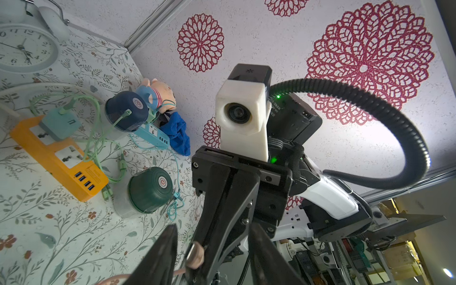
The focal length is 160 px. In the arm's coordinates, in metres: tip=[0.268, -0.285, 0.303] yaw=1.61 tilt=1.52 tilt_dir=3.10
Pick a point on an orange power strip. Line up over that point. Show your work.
Orange power strip: pixel (81, 177)
Going straight down, the gripper lands at: (193, 241)
Offset right in the image ~ -0.047 m
Offset up in the image ~ 0.159 m
Image right, in the arm's axes = (cos(yaw), sin(yaw)) = (cos(1.61), sin(1.61)) = (-0.039, 0.999)
Image up, in the arm's axes = (-sin(yaw), cos(yaw)) = (-0.999, -0.039)
Move = offset right * image right + offset up * image up = -0.047 * (-0.039, 0.999) + 0.159 * (-0.999, -0.039) = (-0.157, -0.053) m
Target = tip + move = (0.268, -0.285) + (-0.157, -0.053) = (0.111, -0.338) m
Length of the move = sqrt((-0.157)**2 + (-0.053)**2) = 0.166 m
Already lined up (within 0.02 m)? 0.166 >= 0.02, so no
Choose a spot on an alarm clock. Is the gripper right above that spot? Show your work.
Alarm clock: pixel (30, 38)
Going straight down, the gripper lands at: (193, 241)
Offset right in the image ~ -0.243 m
Offset up in the image ~ 0.246 m
Image right, in the arm's axes = (cos(yaw), sin(yaw)) = (cos(1.61), sin(1.61)) = (-0.039, 0.999)
Image up, in the arm's axes = (-sin(yaw), cos(yaw)) = (-0.999, -0.039)
Move = offset right * image right + offset up * image up = -0.243 * (-0.039, 0.999) + 0.246 * (-0.999, -0.039) = (-0.236, -0.252) m
Target = tip + move = (0.268, -0.285) + (-0.236, -0.252) = (0.032, -0.537) m
Length of the move = sqrt((-0.236)**2 + (-0.252)**2) = 0.345 m
Lined up (within 0.02 m)? 0.345 >= 0.02, so no
